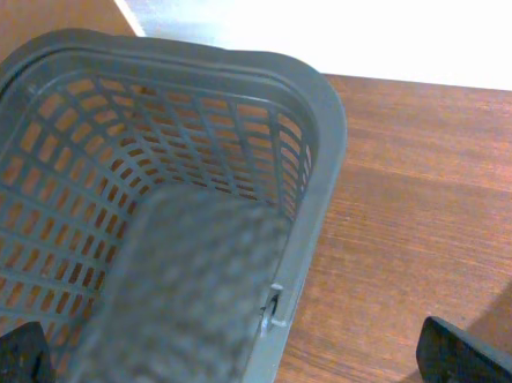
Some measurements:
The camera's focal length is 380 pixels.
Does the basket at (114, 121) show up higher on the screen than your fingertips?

Yes.

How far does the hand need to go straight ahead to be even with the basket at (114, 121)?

342 mm more.

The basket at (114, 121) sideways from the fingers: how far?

It comes to 132 mm left.

